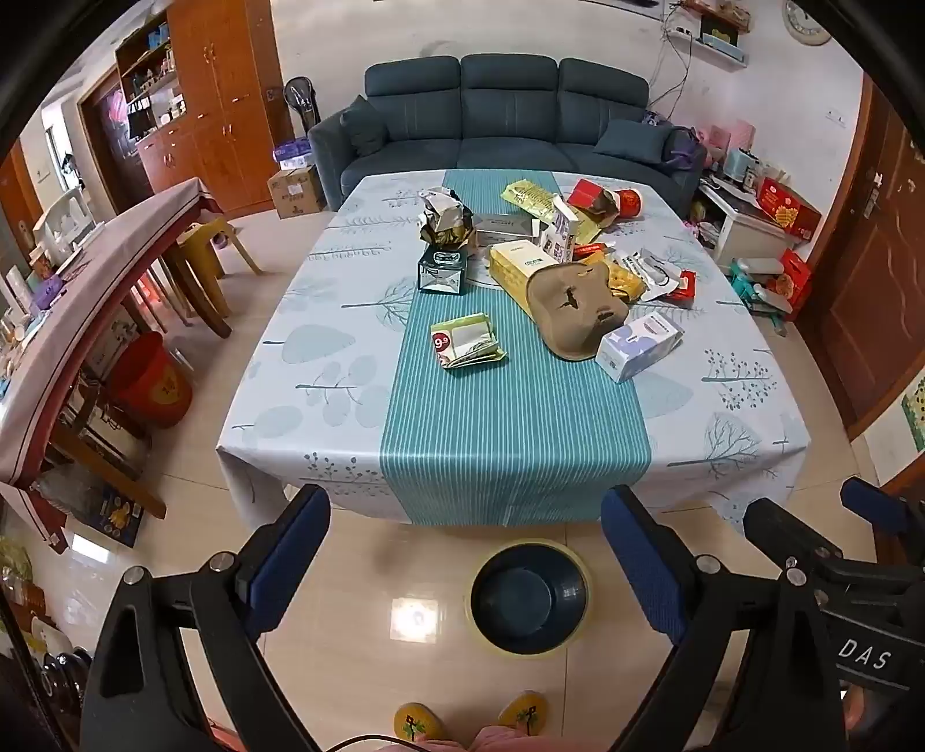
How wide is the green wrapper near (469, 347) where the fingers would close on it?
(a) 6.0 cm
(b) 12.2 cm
(a)
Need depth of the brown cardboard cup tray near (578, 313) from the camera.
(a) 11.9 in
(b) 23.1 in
(a)
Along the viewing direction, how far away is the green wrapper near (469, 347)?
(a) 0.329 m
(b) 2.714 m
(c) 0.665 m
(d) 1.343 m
(a)
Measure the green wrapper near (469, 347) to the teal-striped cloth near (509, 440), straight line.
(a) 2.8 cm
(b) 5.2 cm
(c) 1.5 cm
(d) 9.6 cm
(d)
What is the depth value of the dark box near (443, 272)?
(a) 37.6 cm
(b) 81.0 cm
(a)
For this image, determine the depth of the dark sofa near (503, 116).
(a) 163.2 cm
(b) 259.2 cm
(a)
